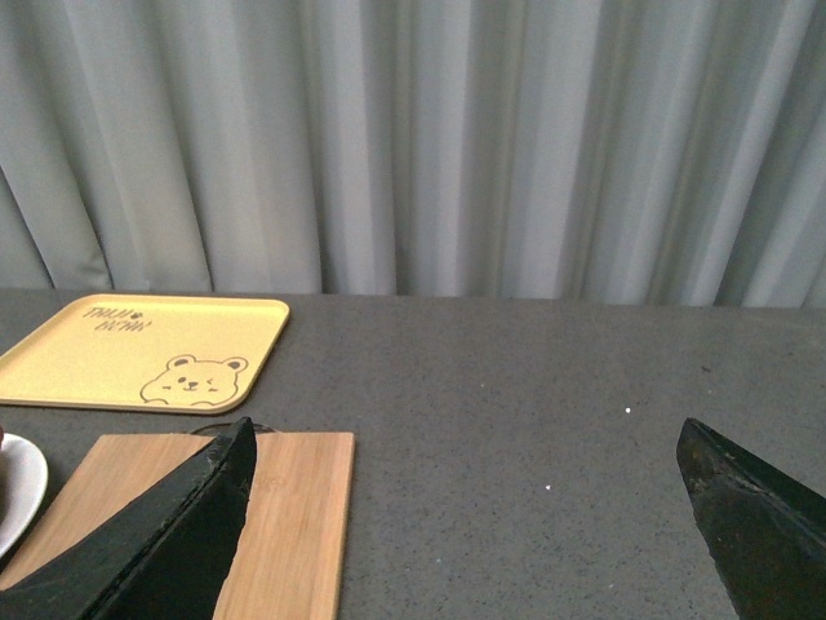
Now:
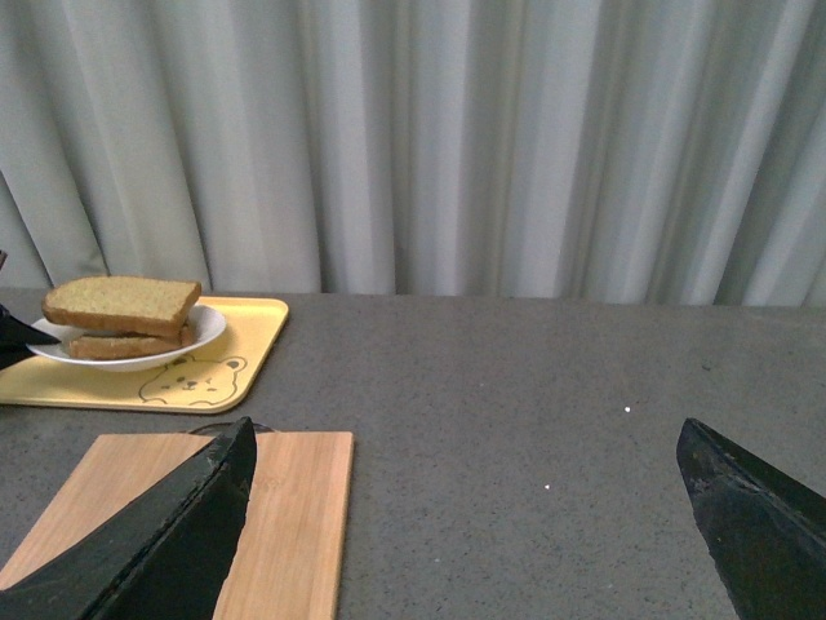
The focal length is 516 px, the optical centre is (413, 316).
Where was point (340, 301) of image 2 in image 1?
[340, 302]
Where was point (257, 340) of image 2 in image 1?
[258, 340]
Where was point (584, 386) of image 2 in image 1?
[584, 387]
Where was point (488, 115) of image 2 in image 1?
[489, 117]
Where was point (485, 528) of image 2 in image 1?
[486, 529]
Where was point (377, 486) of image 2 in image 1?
[378, 486]
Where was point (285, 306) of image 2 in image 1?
[286, 307]
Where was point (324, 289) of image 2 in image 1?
[325, 290]
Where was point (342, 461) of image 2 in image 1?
[343, 462]
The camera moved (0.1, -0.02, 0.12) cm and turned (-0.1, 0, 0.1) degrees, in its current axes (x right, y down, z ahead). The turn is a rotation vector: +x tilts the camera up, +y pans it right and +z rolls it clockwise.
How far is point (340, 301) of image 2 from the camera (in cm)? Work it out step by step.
Same point in image 1: (340, 302)
Lens distortion: small
Corrected for the turn = (340, 302) rotated by (0.1, 0, -0.1) degrees = (340, 301)
Disparity in x = 340 - 340 = 0 px, too small to triangulate
Estimated depth ≈ 74.8 cm
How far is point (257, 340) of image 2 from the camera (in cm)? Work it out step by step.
Same point in image 1: (258, 340)
Lens distortion: small
Corrected for the turn = (258, 340) rotated by (0.1, 0, -0.1) degrees = (258, 339)
Disparity in x = 258 - 257 = 1 px, too small to triangulate
Estimated depth ≈ 64.6 cm
